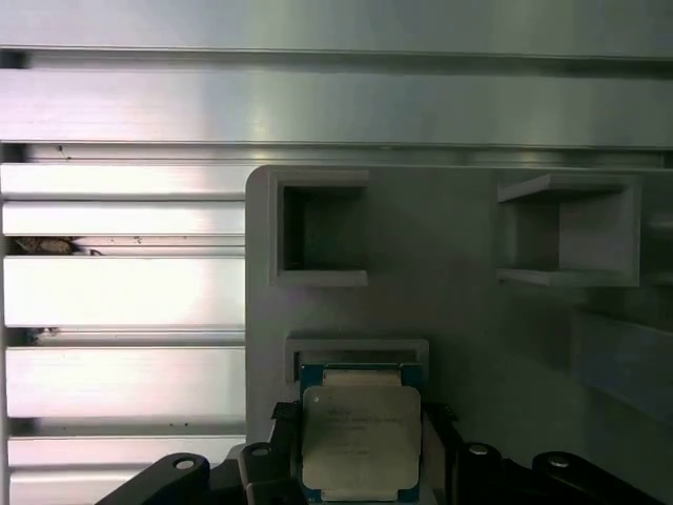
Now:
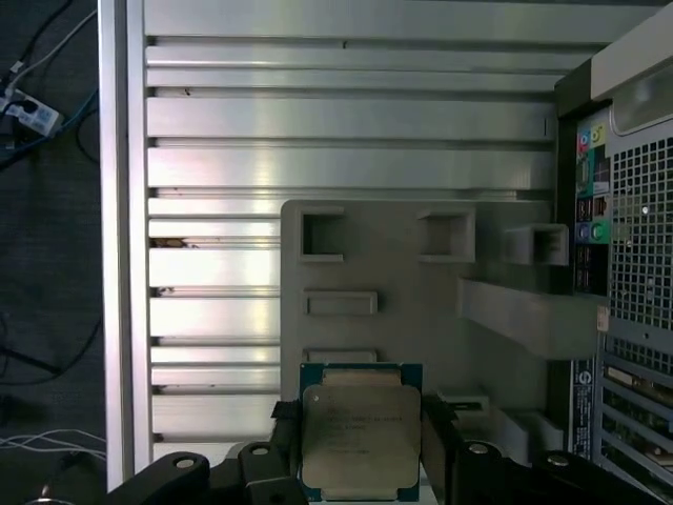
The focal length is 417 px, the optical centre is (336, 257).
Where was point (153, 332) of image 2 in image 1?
[12, 411]
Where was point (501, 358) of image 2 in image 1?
[648, 455]
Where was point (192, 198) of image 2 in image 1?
[88, 164]
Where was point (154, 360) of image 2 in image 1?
[13, 461]
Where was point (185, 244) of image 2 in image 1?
[78, 248]
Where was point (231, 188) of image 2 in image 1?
[159, 147]
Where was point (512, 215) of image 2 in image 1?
[670, 195]
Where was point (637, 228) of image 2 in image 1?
out of view
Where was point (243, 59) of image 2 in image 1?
out of view
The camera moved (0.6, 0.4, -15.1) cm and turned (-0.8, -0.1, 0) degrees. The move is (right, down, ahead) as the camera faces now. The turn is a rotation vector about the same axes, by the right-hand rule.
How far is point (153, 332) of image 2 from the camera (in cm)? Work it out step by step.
In image 1: (12, 411)
Lens distortion: small
Without the rotation = (12, 411) rotated by (0.8, 0.1, 0) degrees = (15, 404)
Parallax in x = 15 - 153 = -138 px
Pixels from centre = 15 - 336 = -321 px
Depth = (focal length × move right - pixels from centre × move ahead) / parallax = (417 × 0.6 - (-321) × (-15.1)) / (-138) = (250.2 - 4847.1) / (-138) = -4596.9 / (-138) = 33.3 cm
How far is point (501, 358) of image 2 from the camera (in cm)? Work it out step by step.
In image 1: (648, 455)
Lens distortion: small
Without the rotation = (648, 455) rotated by (0.8, 0.1, 0) degrees = (647, 448)
Parallax in x = 647 - 501 = 146 px
Pixels from centre = 647 - 336 = 311 px
Depth = (focal length × move right - pixels from centre × move ahead) / parallax = (417 × 0.6 - 311 × (-15.1)) / 146 = (250.2 - (-4696.1)) / 146 = 4946.3 / 146 = 33.9 cm
